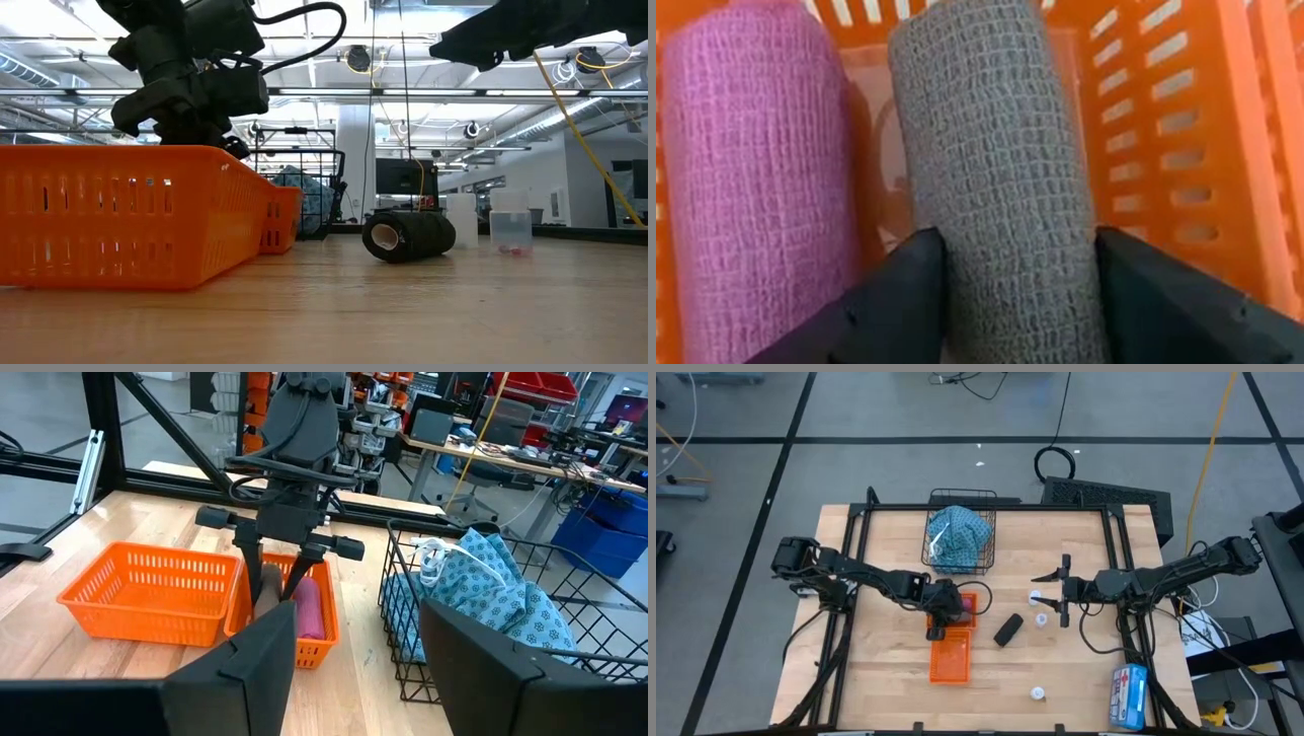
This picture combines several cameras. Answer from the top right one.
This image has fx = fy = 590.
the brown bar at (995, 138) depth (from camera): 96 mm
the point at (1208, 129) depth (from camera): 104 mm
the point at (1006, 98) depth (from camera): 97 mm
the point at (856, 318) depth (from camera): 71 mm
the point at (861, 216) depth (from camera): 142 mm
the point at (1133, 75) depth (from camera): 127 mm
